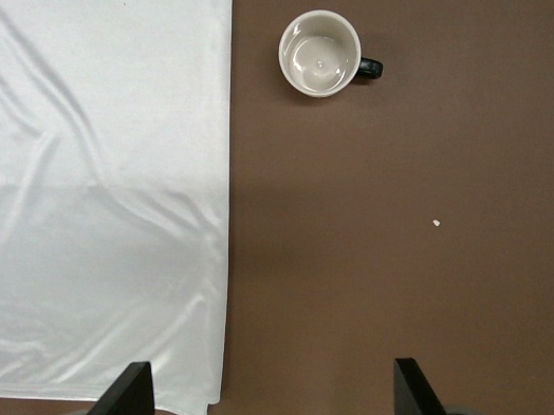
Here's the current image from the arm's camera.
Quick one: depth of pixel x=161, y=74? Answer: 58.3 centimetres
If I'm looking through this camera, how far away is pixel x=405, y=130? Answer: 56.0 centimetres
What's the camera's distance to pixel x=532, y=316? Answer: 58.6 centimetres
